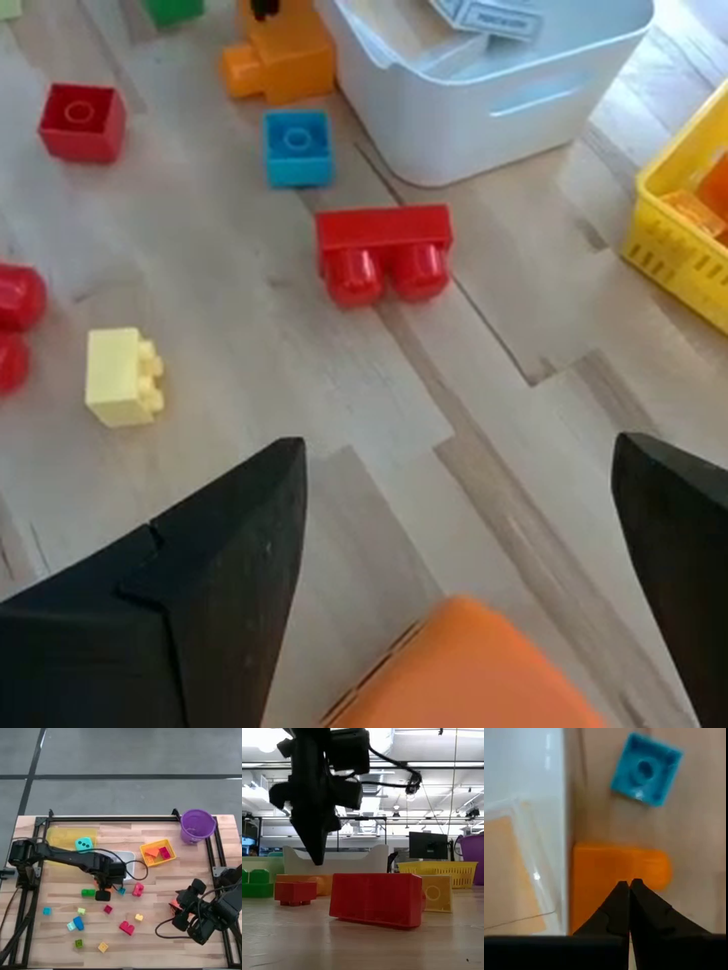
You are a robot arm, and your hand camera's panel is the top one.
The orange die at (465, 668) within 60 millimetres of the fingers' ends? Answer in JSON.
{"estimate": false}
